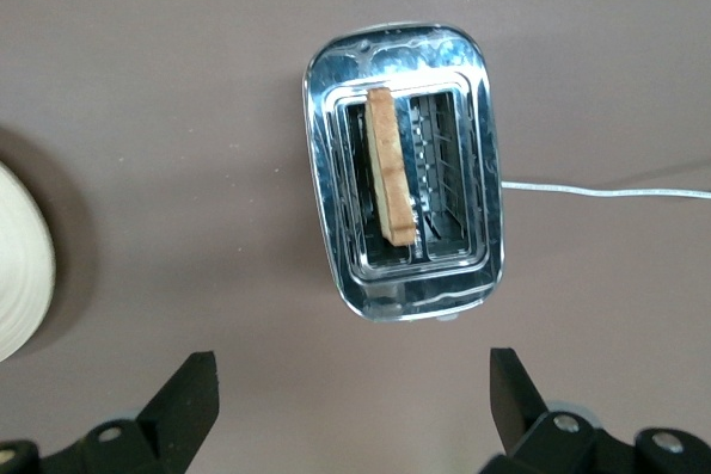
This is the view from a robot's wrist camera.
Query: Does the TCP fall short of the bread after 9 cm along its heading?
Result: yes
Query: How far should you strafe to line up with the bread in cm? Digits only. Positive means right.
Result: 1.8
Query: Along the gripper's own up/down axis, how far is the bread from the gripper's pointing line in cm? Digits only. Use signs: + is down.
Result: -5.6
